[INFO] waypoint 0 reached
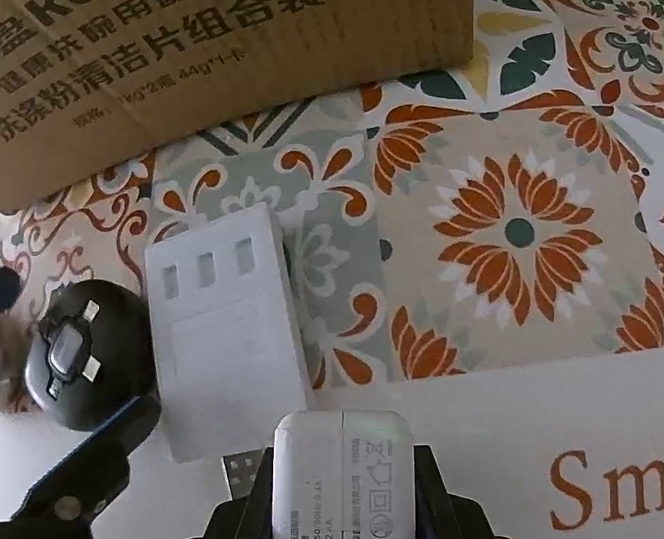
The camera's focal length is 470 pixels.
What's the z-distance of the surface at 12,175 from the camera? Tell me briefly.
Maybe 17.6 centimetres.
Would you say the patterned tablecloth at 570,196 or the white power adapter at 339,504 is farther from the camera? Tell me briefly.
The farther one is the patterned tablecloth.
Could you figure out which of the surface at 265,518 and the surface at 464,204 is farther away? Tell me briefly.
I'd go with the surface at 464,204.
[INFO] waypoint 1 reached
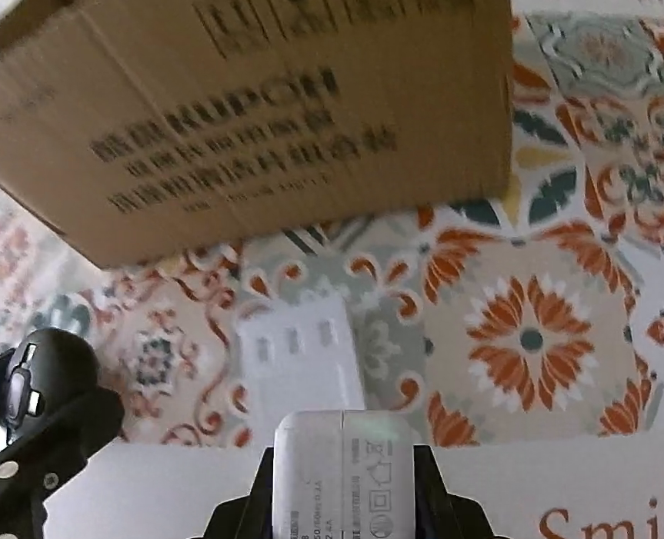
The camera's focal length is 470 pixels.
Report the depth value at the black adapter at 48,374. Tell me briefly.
Its depth is about 13.6 centimetres.
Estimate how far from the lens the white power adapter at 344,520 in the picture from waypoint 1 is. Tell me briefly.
The depth is 7.6 centimetres.
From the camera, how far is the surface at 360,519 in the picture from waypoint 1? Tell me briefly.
Approximately 7.6 centimetres.
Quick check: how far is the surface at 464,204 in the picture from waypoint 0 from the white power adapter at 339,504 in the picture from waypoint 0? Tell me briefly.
About 10.6 centimetres apart.
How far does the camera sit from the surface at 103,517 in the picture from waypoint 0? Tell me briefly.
Close to 14.8 centimetres.
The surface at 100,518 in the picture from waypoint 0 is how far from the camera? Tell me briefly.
Approximately 14.8 centimetres.
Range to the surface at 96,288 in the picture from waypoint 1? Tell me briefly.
I'd estimate 26.9 centimetres.
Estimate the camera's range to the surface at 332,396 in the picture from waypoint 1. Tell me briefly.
17.7 centimetres.
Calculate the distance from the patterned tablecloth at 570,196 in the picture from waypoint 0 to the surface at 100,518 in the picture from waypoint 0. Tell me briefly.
About 20.7 centimetres.
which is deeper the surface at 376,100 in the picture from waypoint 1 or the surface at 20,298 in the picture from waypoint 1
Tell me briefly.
The surface at 20,298 in the picture from waypoint 1 is further.
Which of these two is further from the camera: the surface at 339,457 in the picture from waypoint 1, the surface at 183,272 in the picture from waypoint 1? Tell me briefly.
My answer is the surface at 183,272 in the picture from waypoint 1.
